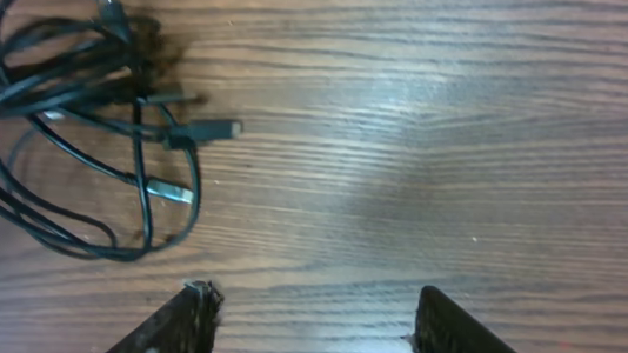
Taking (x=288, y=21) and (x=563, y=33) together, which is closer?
(x=563, y=33)

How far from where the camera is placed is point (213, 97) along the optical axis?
24.1cm

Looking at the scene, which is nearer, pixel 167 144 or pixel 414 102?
pixel 414 102

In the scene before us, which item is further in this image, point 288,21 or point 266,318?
point 266,318

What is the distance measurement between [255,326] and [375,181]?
12.3 cm

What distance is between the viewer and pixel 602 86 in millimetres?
189

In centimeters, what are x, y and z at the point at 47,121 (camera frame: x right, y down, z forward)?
(-19.0, -3.9, 27.3)

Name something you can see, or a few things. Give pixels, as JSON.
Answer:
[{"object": "cables", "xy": [79, 131]}]

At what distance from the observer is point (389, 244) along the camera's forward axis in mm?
224

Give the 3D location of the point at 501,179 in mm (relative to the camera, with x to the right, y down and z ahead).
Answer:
(102, 2, 206)

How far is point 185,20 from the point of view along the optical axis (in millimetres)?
240

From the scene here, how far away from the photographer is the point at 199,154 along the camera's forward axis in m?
0.248

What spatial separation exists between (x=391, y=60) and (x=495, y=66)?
0.183 ft

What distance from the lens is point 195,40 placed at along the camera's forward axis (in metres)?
0.240

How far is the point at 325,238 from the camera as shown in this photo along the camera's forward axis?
9.20 inches

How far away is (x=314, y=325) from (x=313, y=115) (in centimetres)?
13.0

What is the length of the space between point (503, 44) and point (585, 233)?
0.109m

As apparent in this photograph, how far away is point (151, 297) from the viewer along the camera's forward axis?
0.268 metres
